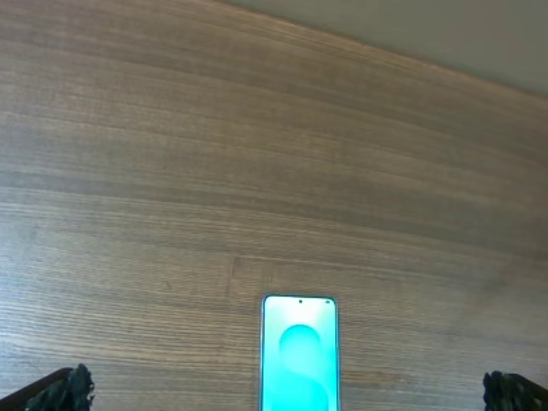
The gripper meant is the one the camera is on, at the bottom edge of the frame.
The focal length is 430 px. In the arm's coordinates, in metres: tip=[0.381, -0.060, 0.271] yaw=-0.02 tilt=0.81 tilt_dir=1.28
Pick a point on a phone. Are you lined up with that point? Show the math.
Phone: at (301, 381)
Going straight down, the gripper lands at: (198, 383)
Offset right in the picture ≈ 0.086 m
Offset up in the picture ≈ 0.004 m
Picture right, in the arm's axes = (cos(yaw), sin(yaw)) = (cos(-0.02), sin(-0.02)) = (1.000, -0.020)
Picture up, in the arm's axes = (-sin(yaw), cos(yaw)) = (0.020, 1.000)
Move = offset right × picture right + offset up × picture up = 0.086 × (1.000, -0.020) + 0.004 × (0.020, 1.000) = (0.086, 0.002) m
New position = tip + move = (0.381, -0.060) + (0.086, 0.002) = (0.467, -0.058) m
Distance to move = √(0.086² + 0.002²) = 0.086 m
Lined up (within 0.02 m)? 0.086 ≥ 0.02, so no
